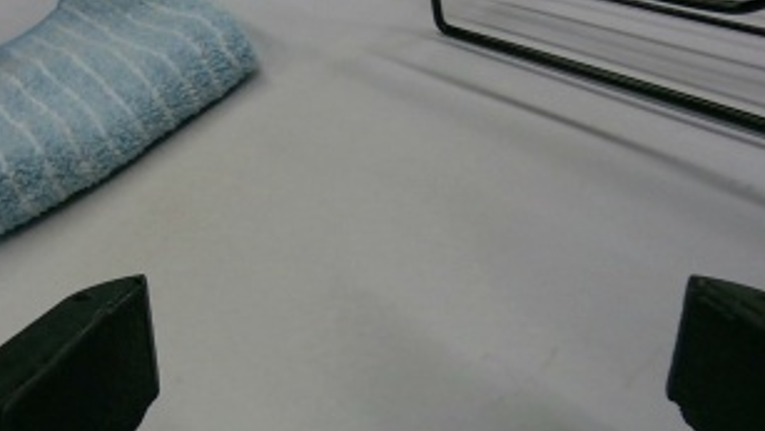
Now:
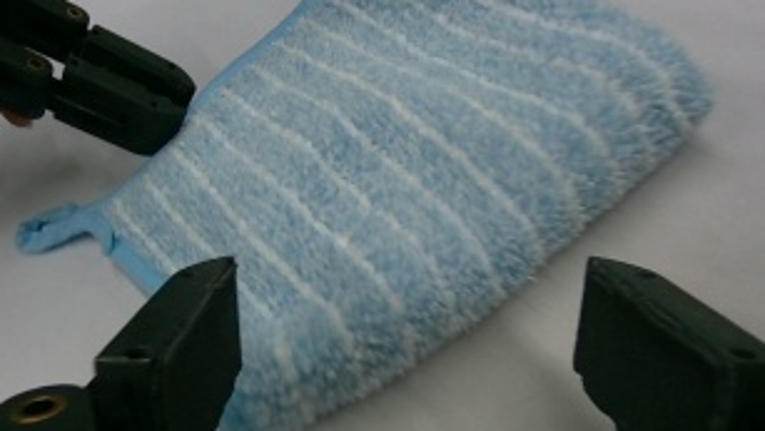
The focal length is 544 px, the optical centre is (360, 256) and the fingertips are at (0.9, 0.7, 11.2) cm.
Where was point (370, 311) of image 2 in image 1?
[20, 152]
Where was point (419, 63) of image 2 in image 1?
[108, 41]
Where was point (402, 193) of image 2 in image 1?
[67, 102]
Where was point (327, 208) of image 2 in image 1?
[20, 112]
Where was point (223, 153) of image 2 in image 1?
out of view
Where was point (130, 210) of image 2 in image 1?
out of view
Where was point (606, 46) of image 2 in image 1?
[192, 20]
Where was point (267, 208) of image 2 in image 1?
out of view
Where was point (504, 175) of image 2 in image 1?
[119, 87]
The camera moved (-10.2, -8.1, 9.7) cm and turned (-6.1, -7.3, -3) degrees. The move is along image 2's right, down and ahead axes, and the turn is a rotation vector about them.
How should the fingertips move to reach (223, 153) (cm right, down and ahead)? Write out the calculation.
Same point in image 1: out of view, so can't triangulate
Estimated depth ≈ 18.8 cm
Right of the camera = (x - centre x) * depth / focal length = (223 - 360) * 18.8 / 544 = -4.7 cm
Down from the camera = (y - centre y) * depth / focal length = (153 - 256) * 18.8 / 544 = -3.6 cm
Offset = (right, down, depth) - fingertips = (-4.7, -3.6, 18.8) - (0.9, 0.7, 11.2) = (-5.6, -4.3, 7.6) cm
Would the fingertips close on that exact spot? no
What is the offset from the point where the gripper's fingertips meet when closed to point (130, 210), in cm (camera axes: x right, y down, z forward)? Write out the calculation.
Same point in image 1: out of view, so can't triangulate
Estimated depth ≈ 19.3 cm
Right of the camera = (x - centre x) * depth / focal length = (130 - 360) * 19.3 / 544 = -8.2 cm
Down from the camera = (y - centre y) * depth / focal length = (210 - 256) * 19.3 / 544 = -1.6 cm
Offset = (right, down, depth) - fingertips = (-8.2, -1.6, 19.3) - (0.9, 0.7, 11.2) = (-9.1, -2.3, 8.1) cm
Would the fingertips close on that exact spot? no
